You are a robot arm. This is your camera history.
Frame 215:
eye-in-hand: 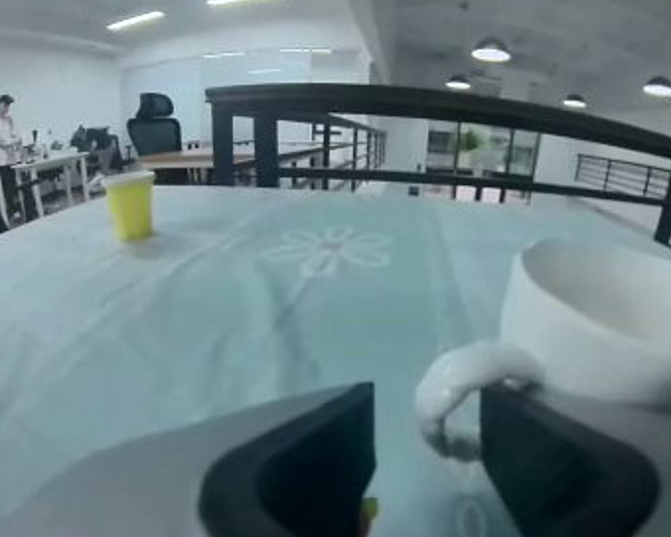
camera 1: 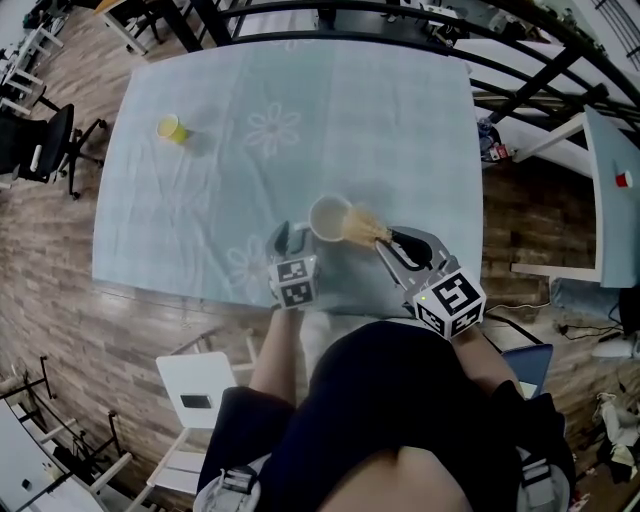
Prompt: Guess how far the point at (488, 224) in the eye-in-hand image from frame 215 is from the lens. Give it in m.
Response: 0.44 m.

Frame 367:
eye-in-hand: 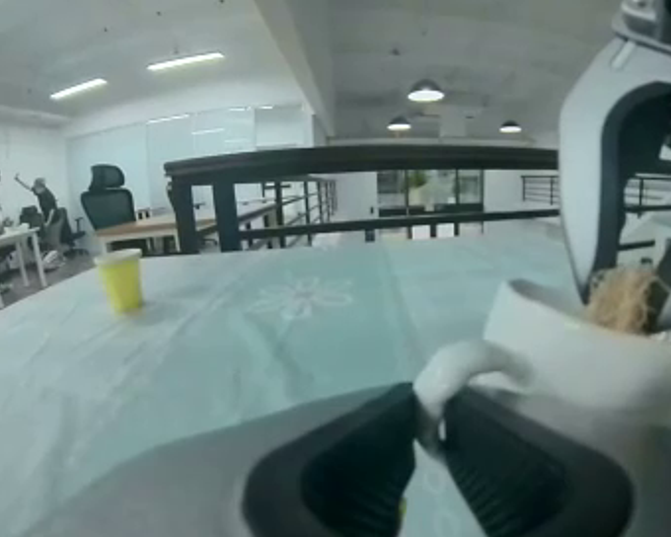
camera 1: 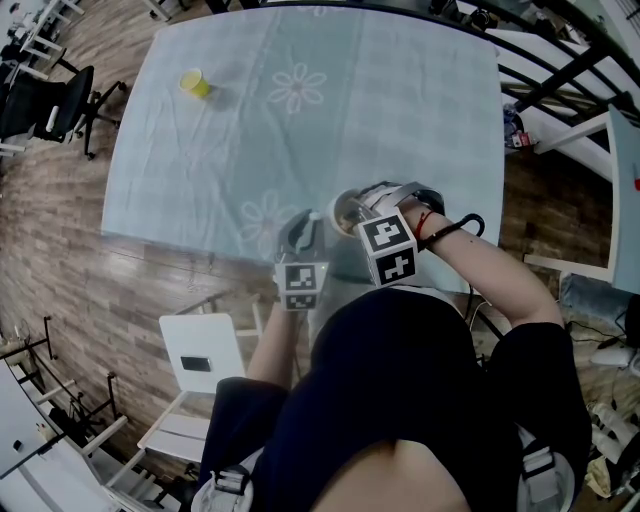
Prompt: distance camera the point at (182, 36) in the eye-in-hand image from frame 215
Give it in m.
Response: 4.52 m.

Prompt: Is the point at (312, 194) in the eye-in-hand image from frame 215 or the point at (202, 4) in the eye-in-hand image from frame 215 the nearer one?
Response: The point at (312, 194) in the eye-in-hand image from frame 215.

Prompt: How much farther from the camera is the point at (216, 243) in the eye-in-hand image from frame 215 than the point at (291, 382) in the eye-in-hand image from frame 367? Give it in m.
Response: 0.13 m.

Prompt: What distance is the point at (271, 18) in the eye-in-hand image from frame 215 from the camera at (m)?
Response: 4.06 m.

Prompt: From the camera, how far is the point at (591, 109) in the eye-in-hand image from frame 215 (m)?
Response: 4.10 m.

